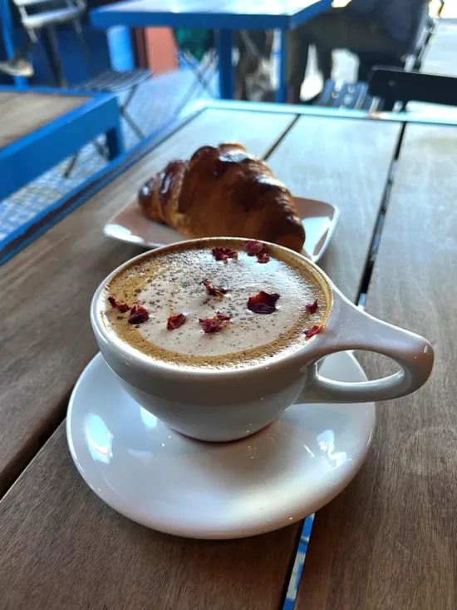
[request] What is the real-world size of the white mug at pixel (262,380) at its longest, in cm? Just the number.
[reply] 12.6
[request] Guess the length of the white saucer at pixel (216,470). Give it in cm. Just the number.
[reply] 12.3
[request] Which is at a greater distance from the camera, the white saucer at pixel (216,470) or the golden brown croissant at pixel (223,197)?
[reply] golden brown croissant
